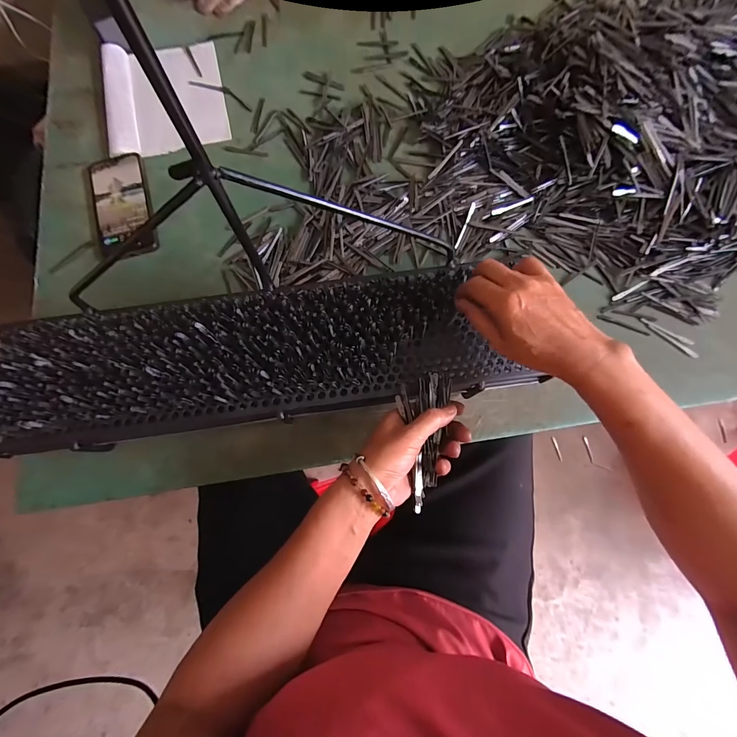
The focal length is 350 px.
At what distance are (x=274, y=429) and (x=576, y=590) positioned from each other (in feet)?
3.280

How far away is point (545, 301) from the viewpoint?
0.926ft

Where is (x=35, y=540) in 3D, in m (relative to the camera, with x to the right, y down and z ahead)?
(-0.957, 0.496, 1.000)

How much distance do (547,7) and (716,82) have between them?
29.8cm

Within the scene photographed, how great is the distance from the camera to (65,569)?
942mm

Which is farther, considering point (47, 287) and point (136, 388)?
point (47, 287)

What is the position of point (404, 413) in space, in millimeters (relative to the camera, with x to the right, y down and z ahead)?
(36, 44, 340)

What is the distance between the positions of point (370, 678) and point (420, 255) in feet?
1.449

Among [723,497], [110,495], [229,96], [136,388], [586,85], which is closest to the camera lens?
[723,497]

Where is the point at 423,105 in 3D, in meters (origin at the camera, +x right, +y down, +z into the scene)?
(0.085, -0.409, 0.539)

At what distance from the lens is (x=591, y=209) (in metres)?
0.467

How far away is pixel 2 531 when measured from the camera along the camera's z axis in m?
1.013

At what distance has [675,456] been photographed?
0.818 feet

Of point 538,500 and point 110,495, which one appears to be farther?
point 538,500

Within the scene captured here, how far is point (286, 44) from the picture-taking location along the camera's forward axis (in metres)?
0.572

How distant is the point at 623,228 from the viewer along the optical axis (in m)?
0.472

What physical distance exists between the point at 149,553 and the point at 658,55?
142.7cm

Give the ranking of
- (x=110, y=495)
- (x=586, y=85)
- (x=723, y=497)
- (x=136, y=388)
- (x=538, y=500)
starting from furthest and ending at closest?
(x=538, y=500)
(x=586, y=85)
(x=110, y=495)
(x=136, y=388)
(x=723, y=497)

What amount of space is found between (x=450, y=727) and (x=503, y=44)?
32.53 inches

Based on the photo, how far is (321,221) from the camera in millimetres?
479

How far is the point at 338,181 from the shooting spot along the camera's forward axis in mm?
501

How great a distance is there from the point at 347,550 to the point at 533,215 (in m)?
0.478
